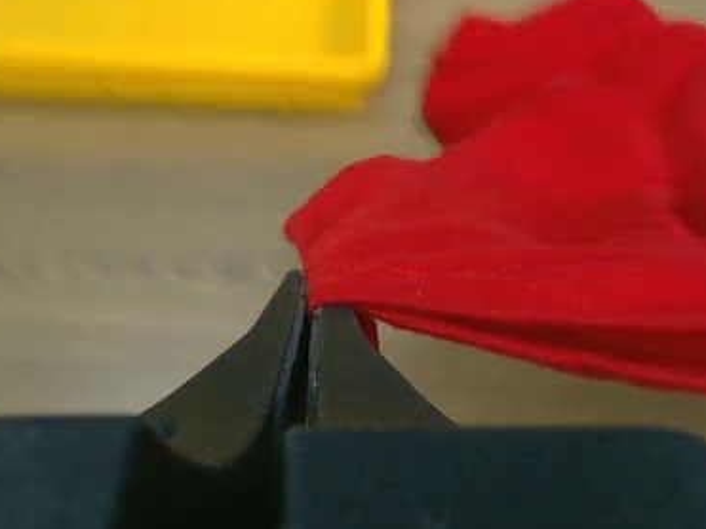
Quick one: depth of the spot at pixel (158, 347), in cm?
approximately 45 cm
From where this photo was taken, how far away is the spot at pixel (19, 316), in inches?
approximately 18 in
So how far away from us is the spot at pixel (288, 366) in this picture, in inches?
approximately 4 in
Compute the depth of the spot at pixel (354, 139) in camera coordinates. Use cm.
approximately 51 cm
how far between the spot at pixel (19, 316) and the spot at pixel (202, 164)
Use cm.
approximately 15 cm
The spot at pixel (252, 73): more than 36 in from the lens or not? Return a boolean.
false
